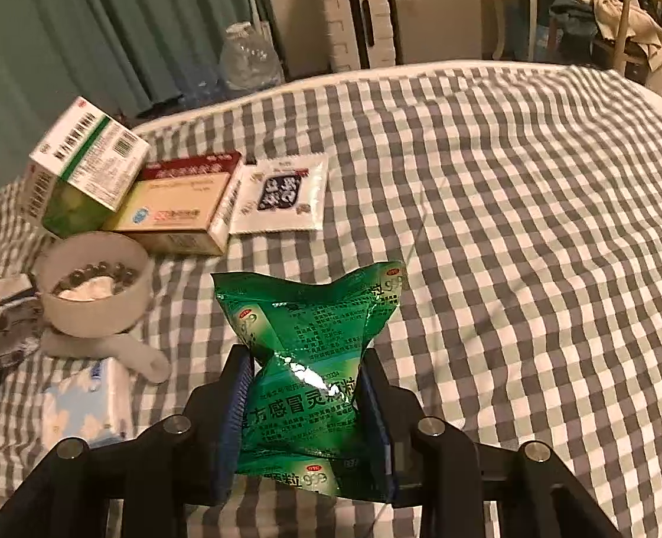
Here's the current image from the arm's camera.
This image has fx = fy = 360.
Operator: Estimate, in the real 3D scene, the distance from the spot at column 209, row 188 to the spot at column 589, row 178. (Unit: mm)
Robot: 275 mm
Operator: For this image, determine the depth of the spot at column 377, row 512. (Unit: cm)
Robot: 14 cm
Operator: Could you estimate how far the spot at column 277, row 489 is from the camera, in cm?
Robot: 15 cm
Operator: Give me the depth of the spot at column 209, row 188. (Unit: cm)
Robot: 23 cm
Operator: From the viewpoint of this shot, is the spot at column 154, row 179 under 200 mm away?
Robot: nope
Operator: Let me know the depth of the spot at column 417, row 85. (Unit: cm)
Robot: 28 cm
